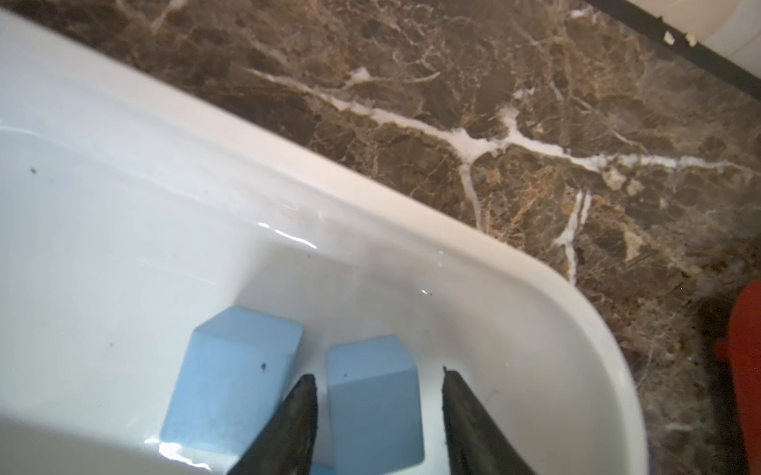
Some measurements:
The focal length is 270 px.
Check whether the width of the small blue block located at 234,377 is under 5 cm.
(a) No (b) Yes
(b) Yes
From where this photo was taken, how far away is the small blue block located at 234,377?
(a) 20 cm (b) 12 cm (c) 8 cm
(c) 8 cm
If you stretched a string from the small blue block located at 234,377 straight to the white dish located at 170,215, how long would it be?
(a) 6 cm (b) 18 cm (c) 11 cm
(a) 6 cm
